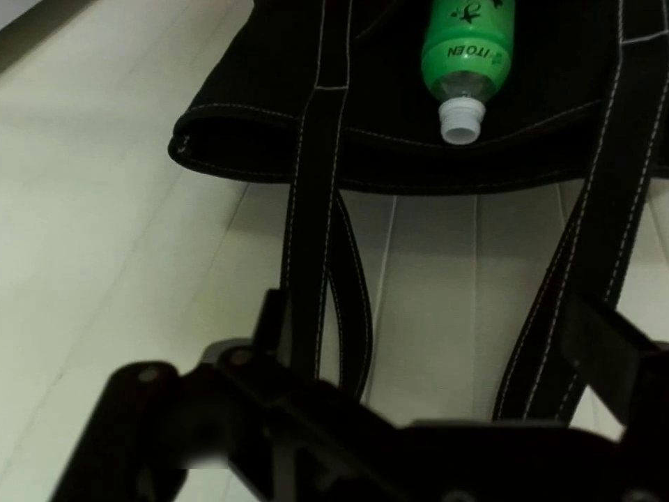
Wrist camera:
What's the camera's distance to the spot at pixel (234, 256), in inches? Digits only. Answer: 19.4
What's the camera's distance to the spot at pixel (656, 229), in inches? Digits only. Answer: 19.4
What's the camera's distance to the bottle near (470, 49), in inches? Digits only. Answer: 13.7
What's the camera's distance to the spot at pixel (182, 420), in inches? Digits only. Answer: 4.3
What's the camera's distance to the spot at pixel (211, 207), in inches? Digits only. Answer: 21.3
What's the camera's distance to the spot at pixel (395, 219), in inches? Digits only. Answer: 20.0
